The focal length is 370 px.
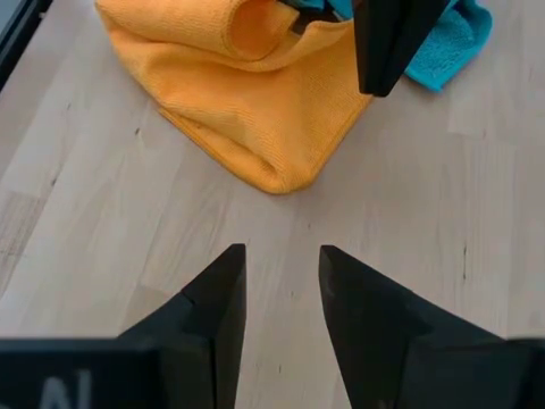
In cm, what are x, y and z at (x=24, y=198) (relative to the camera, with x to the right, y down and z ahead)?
(-19.4, -0.5, 27.8)

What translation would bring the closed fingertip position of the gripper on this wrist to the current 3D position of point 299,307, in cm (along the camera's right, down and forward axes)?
(1.2, 4.8, 13.0)

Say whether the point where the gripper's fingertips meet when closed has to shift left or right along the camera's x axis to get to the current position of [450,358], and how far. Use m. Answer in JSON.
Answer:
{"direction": "right", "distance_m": 0.020}

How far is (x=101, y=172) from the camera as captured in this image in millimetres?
282

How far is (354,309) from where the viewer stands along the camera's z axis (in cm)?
8.3

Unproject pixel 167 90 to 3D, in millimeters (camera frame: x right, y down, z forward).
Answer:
(-82, -88, 282)

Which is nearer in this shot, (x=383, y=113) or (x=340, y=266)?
(x=340, y=266)

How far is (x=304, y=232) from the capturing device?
256mm

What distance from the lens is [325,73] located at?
288mm

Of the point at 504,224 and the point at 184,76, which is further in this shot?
the point at 184,76

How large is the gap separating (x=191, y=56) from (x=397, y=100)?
0.16 meters

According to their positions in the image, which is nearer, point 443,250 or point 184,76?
point 443,250

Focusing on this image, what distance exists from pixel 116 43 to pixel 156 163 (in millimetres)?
103

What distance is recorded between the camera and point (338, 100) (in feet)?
0.93

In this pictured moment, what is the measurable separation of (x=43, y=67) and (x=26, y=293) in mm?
203

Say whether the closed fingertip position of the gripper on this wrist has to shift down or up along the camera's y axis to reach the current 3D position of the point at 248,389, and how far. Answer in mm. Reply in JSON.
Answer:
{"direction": "down", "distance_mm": 94}

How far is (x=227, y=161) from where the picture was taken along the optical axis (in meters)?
0.27

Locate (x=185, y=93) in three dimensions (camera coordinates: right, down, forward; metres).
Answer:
(-0.066, -0.084, 0.279)

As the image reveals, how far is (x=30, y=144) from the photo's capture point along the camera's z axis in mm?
295

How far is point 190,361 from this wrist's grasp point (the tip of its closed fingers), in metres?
0.07

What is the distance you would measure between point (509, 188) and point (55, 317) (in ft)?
1.06

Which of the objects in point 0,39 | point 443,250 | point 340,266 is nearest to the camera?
point 340,266

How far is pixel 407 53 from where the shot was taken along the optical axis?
0.14m

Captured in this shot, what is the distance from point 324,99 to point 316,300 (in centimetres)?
14.9

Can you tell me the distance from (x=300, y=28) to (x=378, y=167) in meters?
0.12

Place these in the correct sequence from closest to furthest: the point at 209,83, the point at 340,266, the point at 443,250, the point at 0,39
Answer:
1. the point at 340,266
2. the point at 443,250
3. the point at 209,83
4. the point at 0,39

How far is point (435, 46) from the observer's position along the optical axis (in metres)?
0.29
